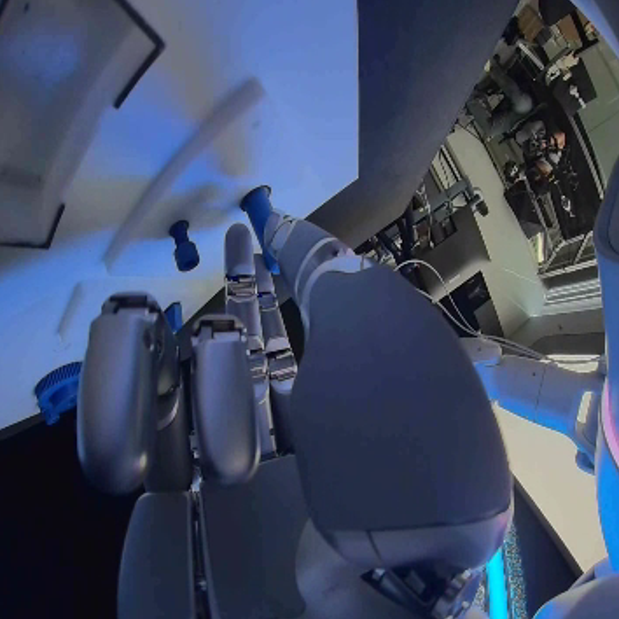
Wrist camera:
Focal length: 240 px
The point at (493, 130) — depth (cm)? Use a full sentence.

The point at (493, 130) is at a depth of 160.1 centimetres.

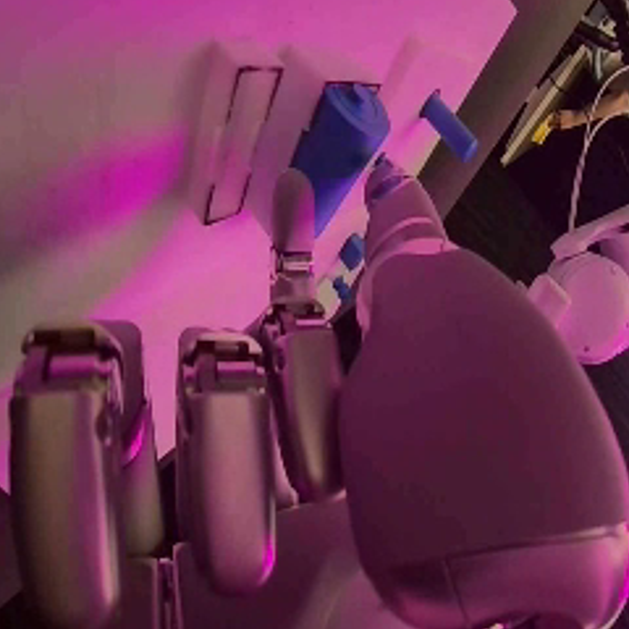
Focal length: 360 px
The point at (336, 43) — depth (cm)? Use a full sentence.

The point at (336, 43) is at a depth of 12.7 centimetres.

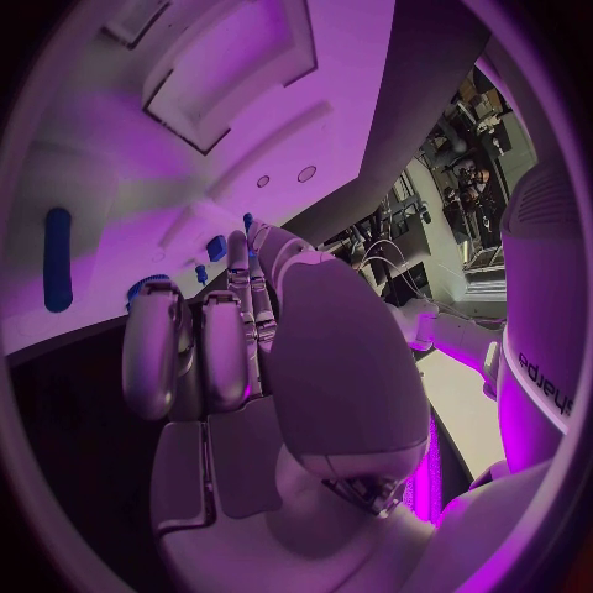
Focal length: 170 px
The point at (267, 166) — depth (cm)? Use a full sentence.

The point at (267, 166) is at a depth of 12.0 centimetres.

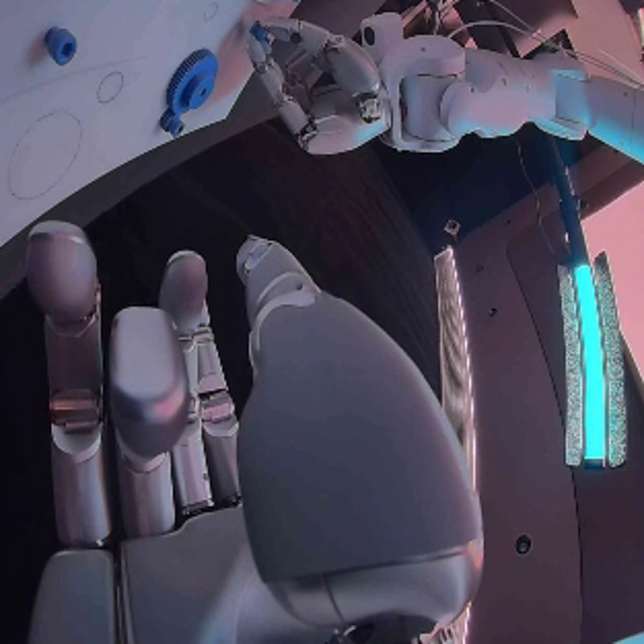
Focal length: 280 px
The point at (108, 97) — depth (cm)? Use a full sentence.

The point at (108, 97) is at a depth of 14.0 centimetres.

